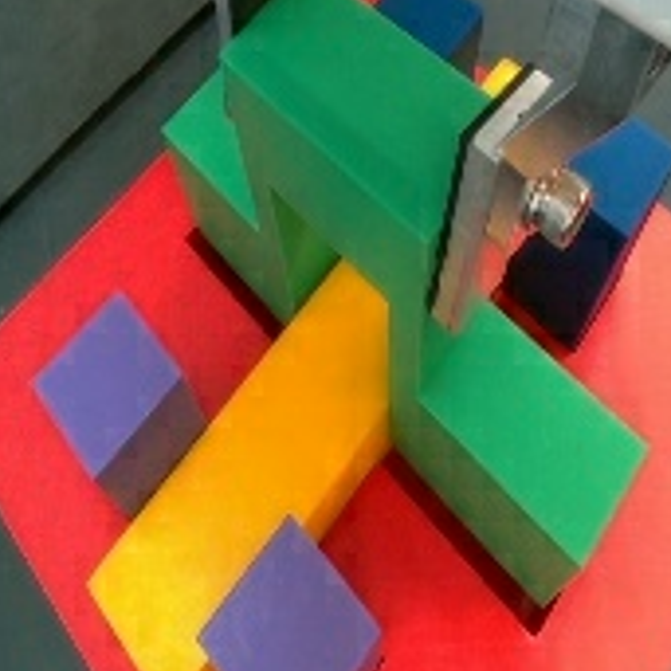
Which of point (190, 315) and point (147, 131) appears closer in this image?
point (190, 315)

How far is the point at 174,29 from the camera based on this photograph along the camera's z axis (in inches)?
13.81

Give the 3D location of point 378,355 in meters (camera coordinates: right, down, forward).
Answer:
(0.013, 0.004, 0.192)

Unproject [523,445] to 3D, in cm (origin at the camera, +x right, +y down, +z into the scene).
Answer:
(5.0, 2.2, 16.7)

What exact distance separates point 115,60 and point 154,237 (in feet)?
0.443

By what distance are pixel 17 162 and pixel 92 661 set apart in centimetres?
21.4

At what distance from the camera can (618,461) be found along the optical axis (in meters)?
0.163

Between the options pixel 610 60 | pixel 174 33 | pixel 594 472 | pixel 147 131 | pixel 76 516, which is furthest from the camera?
pixel 174 33

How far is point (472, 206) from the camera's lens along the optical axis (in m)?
0.116

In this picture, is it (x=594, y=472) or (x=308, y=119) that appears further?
(x=594, y=472)

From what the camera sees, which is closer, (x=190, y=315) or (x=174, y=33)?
(x=190, y=315)

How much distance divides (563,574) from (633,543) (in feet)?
0.152

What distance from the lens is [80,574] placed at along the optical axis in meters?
0.199

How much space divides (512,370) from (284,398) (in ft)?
0.219

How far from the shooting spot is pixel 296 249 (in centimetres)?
19.6

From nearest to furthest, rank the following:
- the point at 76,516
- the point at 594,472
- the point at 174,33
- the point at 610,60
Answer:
1. the point at 610,60
2. the point at 594,472
3. the point at 76,516
4. the point at 174,33

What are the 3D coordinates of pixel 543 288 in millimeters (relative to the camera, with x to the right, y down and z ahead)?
(70, -12, 210)

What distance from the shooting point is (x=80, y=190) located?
32.5 cm

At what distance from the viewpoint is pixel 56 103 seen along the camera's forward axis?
0.323 metres

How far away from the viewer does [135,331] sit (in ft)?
0.549

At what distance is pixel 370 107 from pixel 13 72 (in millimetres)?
257

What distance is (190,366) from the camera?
22.4 centimetres

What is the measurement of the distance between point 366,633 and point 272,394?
0.220 feet
